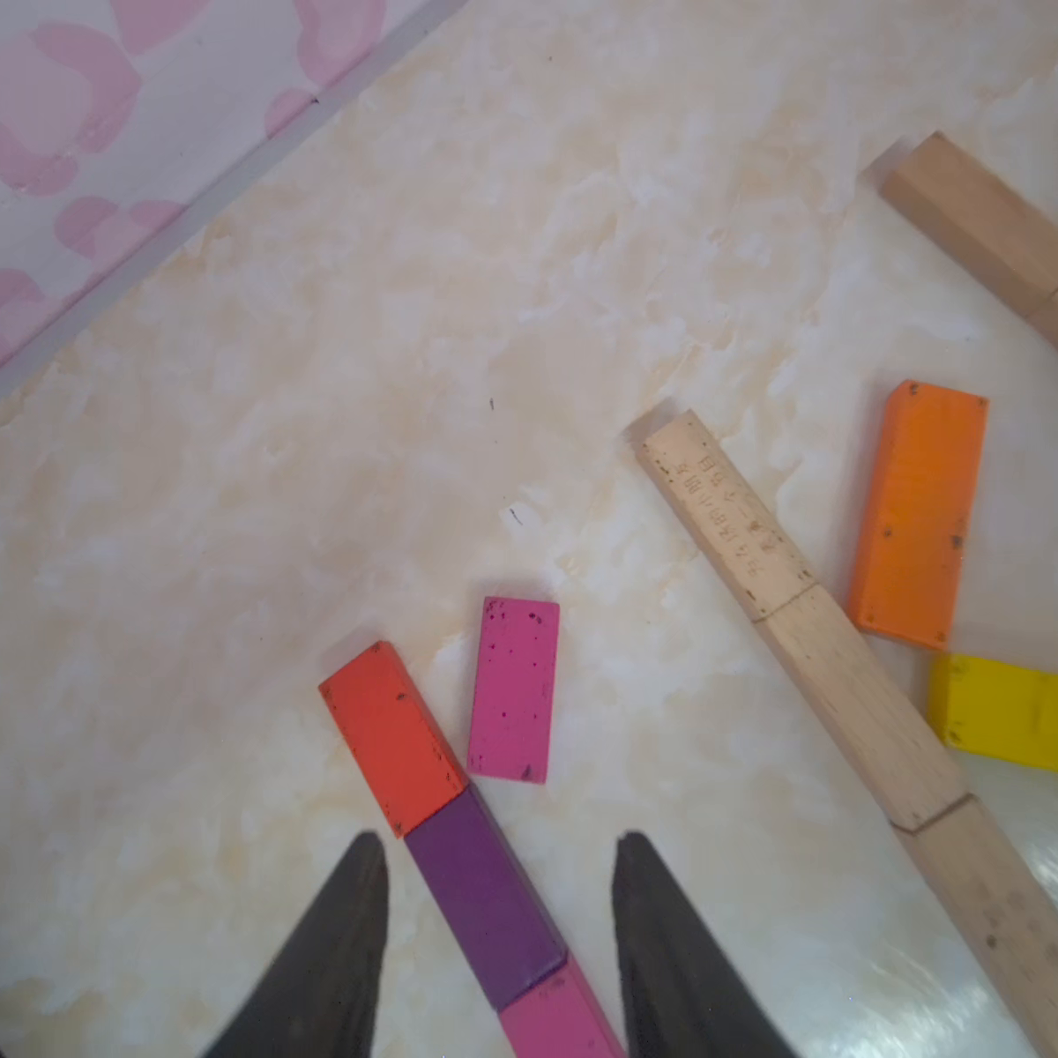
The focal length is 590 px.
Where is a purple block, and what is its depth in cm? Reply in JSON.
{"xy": [480, 907], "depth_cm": 20.5}
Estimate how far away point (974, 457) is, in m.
0.21
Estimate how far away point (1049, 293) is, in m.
0.22
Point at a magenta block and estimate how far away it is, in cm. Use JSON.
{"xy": [555, 1016], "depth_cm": 19.5}
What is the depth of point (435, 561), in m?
0.25
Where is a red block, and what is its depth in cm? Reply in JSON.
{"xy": [391, 733], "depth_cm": 22.1}
